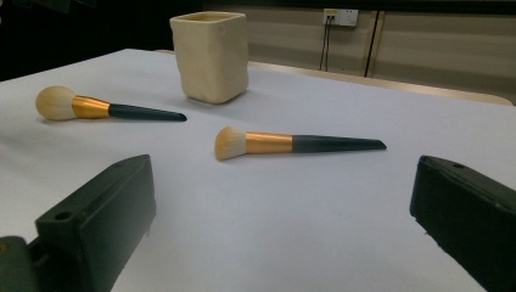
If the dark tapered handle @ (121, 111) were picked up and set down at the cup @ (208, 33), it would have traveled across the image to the right.
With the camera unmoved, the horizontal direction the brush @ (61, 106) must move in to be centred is right.
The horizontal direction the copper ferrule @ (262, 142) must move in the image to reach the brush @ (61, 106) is left.
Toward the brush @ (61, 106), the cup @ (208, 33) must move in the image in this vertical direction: down.
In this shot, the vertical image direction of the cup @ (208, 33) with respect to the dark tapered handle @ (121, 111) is up.
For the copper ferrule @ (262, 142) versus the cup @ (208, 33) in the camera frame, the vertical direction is down.
